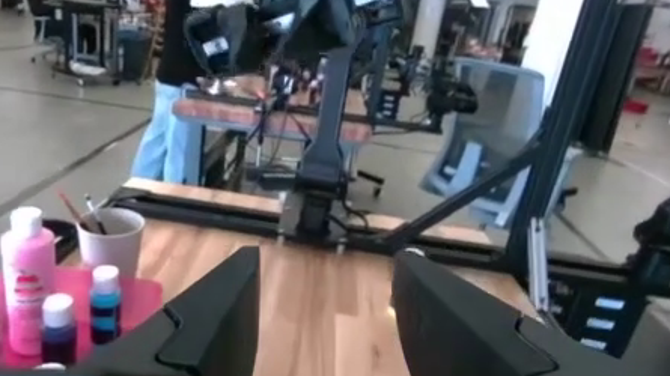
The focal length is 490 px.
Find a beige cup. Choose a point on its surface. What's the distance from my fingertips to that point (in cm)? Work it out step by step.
Where the fingertips would meet: pixel (331, 280), depth ≈ 11.0 cm
Beige cup: pixel (110, 248), depth ≈ 59.4 cm
Forward = object depth − fingertip depth = 59.4 − 11.0 = 48.4 cm
Right of the fingertips ≈ -22.4 cm
Down from the fingertips ≈ 4.7 cm
Distance = √(forward² + right² + down²) = √(48.4² + (-22.4)² + 4.7²) = 53.5 cm
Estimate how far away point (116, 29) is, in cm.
530.7
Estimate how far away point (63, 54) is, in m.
5.440
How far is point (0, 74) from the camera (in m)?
5.330
